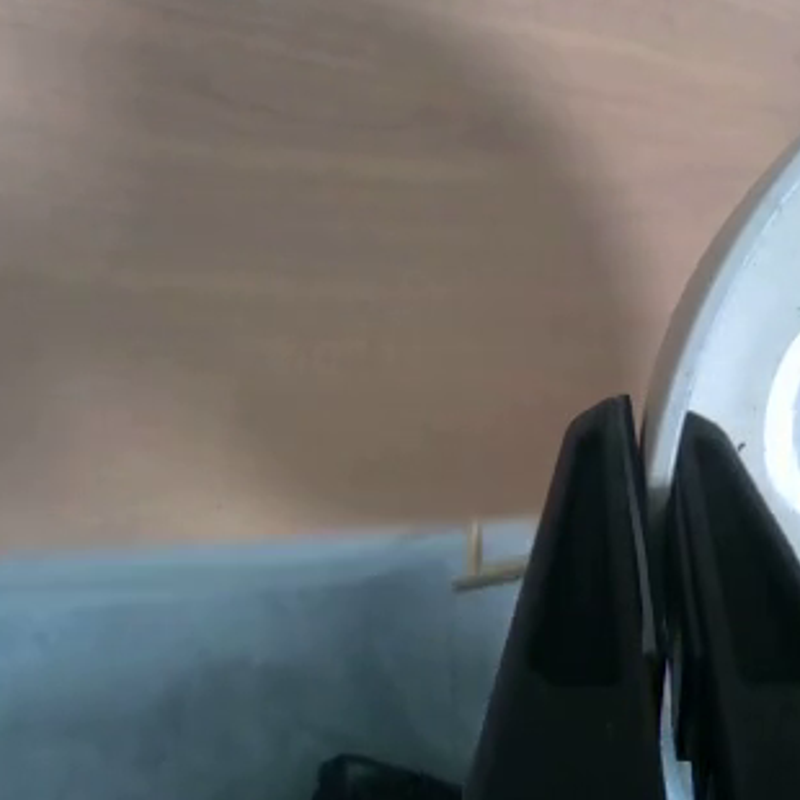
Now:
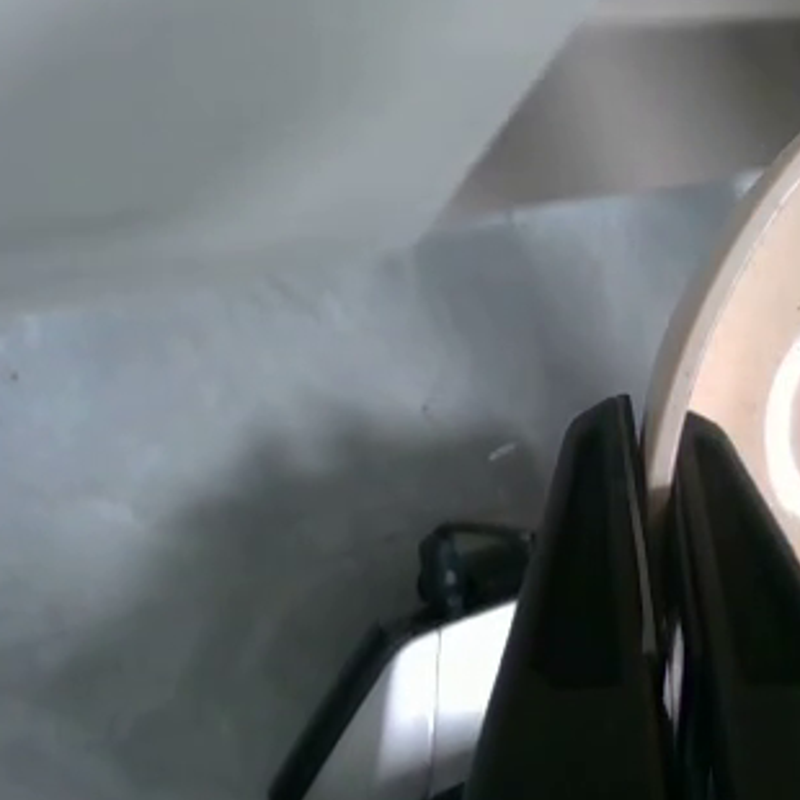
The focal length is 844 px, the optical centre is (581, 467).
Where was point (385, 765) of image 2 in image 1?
out of view
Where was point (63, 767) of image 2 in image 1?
out of view
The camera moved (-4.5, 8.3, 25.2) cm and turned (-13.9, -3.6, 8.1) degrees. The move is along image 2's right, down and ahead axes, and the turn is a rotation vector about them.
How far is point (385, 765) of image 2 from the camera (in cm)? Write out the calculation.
Match in image 1: out of view, so can't triangulate
Depth by eye ~ 48.4 cm
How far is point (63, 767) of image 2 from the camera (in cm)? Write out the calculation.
Match in image 1: out of view, so can't triangulate
Depth by eye ~ 64.2 cm
